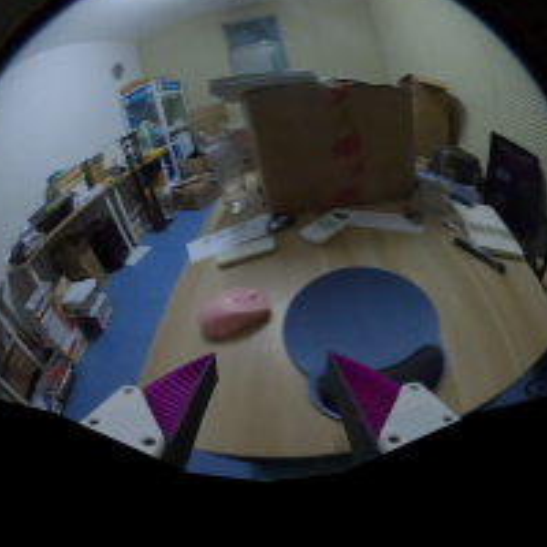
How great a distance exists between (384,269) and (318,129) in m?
0.32

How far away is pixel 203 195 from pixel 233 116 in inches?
57.01

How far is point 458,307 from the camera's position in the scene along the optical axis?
0.941 feet

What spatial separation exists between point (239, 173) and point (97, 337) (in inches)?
59.82

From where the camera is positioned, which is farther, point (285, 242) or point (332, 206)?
point (332, 206)

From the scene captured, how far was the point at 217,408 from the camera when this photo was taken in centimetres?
25.0

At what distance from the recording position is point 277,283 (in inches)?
15.97

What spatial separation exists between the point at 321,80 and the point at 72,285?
1.93m

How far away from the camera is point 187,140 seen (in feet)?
9.91

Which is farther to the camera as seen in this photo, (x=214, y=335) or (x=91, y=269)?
(x=91, y=269)

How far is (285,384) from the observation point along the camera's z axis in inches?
10.48

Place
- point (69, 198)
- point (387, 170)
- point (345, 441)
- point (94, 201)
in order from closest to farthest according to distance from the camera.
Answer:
point (345, 441) < point (387, 170) < point (69, 198) < point (94, 201)

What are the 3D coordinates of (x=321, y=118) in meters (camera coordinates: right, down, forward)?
(0.106, -0.329, 0.428)

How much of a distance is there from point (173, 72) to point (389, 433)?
4431 millimetres

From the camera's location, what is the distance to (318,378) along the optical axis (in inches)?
10.16

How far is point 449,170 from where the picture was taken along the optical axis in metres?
1.36

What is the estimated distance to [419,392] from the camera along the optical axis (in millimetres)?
85

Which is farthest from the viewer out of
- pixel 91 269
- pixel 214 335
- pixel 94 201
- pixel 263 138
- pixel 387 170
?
pixel 94 201

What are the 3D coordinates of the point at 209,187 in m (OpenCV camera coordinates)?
(-0.773, -1.039, 2.692)

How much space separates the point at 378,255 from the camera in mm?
415

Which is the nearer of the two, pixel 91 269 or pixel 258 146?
pixel 258 146

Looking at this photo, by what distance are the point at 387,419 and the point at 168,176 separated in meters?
3.46

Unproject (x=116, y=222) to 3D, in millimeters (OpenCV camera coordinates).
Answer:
(-1540, -485, 1942)
